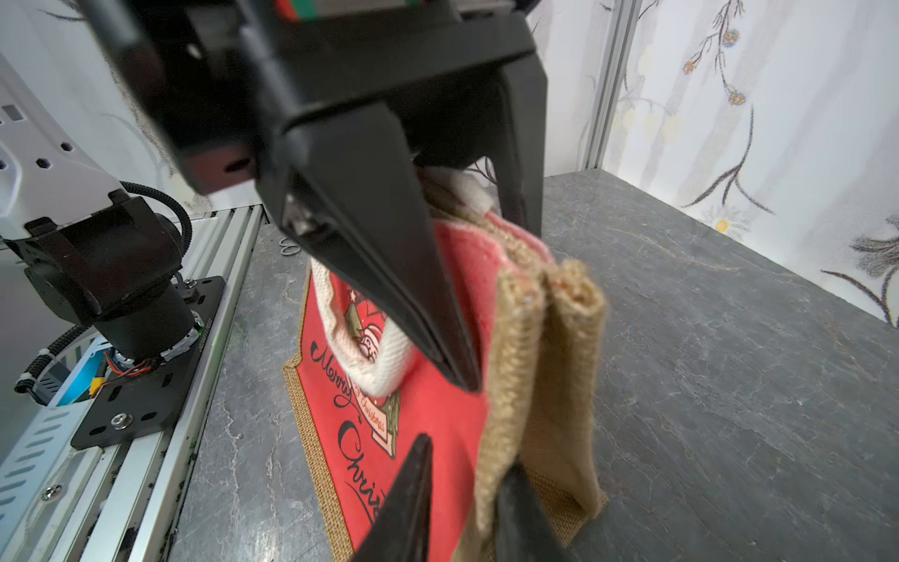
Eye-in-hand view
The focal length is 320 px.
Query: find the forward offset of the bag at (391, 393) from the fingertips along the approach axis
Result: 41 mm
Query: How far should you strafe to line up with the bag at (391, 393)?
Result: Left: 30 mm
